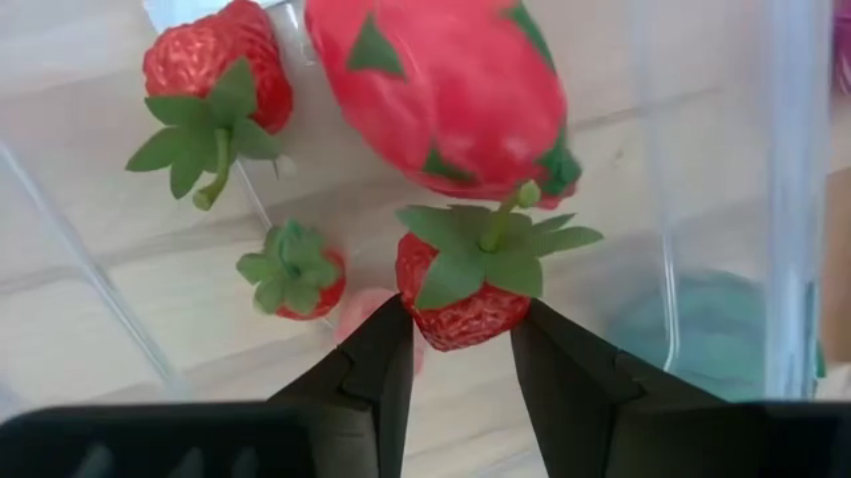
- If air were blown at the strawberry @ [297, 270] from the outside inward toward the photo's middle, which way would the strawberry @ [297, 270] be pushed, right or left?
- right
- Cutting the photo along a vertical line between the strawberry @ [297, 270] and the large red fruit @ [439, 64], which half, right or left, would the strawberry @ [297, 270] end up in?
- left
